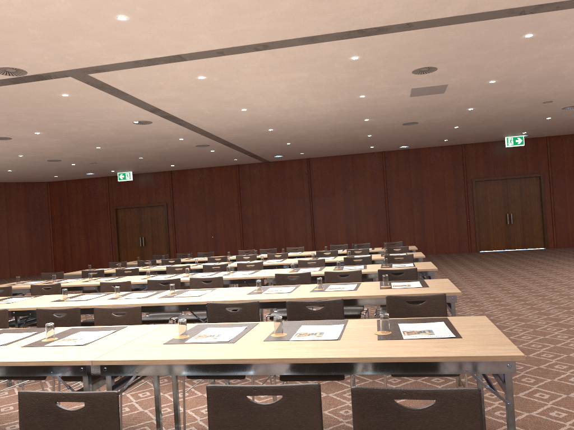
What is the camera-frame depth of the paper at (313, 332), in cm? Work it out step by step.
Opposite edges: (295, 333), (341, 332)
True span across the line of sight ≈ 28.9 cm
Apparent span = √((341 − 295)² + (333 − 332)²) = 46 px
Focal length ≈ 500 px
Distance = focal length × true span / apparent span = 500 × 28.9 / 46 = 314.1 cm
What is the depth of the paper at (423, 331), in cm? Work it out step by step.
Opposite edges: (400, 331), (449, 329)
True span across the line of sight ≈ 29.2 cm
Apparent span = √((449 − 400)² + (331 − 329)²) = 49 px
Distance = focal length × true span / apparent span = 500 × 29.2 / 49 = 298.0 cm
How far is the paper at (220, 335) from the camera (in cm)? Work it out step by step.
Opposite edges: (186, 341), (246, 326)
True span across the line of sight ≈ 40.9 cm
Apparent span = √((246 − 186)² + (341 − 326)²) = 62 px
Distance = focal length × true span / apparent span = 500 × 40.9 / 62 = 329.8 cm
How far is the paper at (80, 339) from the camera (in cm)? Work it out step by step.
Opposite edges: (45, 345), (115, 331)
True span across the line of sight ≈ 48.6 cm
Apparent span = √((115 − 45)² + (345 − 331)²) = 71 px
Distance = focal length × true span / apparent span = 500 × 48.6 / 71 = 342.3 cm
